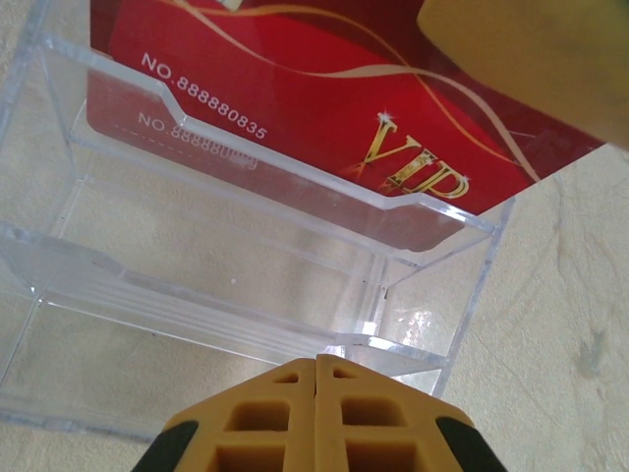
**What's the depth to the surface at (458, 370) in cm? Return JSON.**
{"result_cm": 15.0}

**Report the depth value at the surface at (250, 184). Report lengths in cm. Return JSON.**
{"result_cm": 9.7}

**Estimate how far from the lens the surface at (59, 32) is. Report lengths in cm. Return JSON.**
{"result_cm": 11.7}

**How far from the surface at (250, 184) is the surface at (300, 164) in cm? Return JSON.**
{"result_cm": 1.6}

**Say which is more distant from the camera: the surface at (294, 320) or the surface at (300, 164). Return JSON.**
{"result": "surface at (294, 320)"}

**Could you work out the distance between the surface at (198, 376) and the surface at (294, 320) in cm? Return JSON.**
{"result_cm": 3.6}

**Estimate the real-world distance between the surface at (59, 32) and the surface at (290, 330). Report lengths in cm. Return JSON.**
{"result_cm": 12.0}

